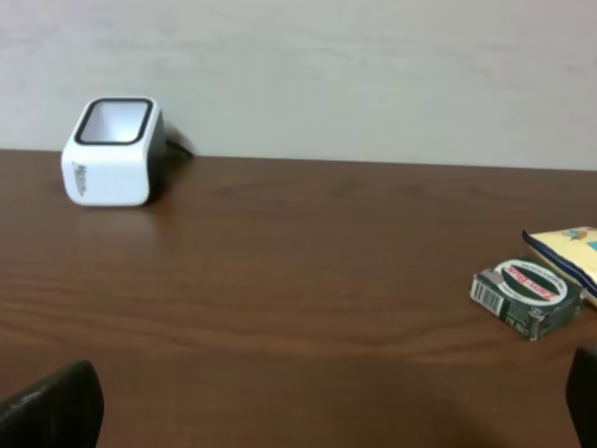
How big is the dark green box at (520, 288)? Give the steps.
Real size ≈ 6.7 cm
Edges: (493, 269), (567, 322)
Size in the image = √((567 - 493)² + (322 - 269)²) = 91 px
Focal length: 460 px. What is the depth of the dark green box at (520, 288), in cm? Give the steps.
Depth = focal length · real size / size in the image = 460 · 6.7 / 91 = 33.9 cm
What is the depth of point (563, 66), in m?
0.551
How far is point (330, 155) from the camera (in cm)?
61.3
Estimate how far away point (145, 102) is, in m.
0.528
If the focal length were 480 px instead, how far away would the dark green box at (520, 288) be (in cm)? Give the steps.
Depth = focal length · real size / size in the image = 480 · 6.7 / 91 = 35.3 cm
